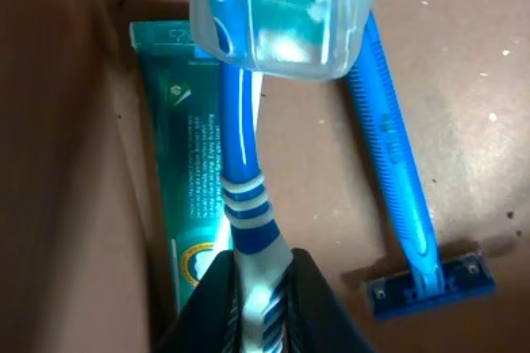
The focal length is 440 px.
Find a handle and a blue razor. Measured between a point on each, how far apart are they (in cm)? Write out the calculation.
Handle: pixel (369, 81), depth ≈ 11.7 cm
Blue razor: pixel (436, 284), depth ≈ 14.1 cm
Difference across the image ≈ 6.9 cm
Depth difference = 14.1 − 11.7 = 2.4 cm
Distance = √(difference across the image² + depth difference²) = √(6.9² + 2.4²) = 7.3 cm
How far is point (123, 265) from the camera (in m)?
0.123
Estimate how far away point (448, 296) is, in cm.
14.1
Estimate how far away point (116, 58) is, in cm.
12.0
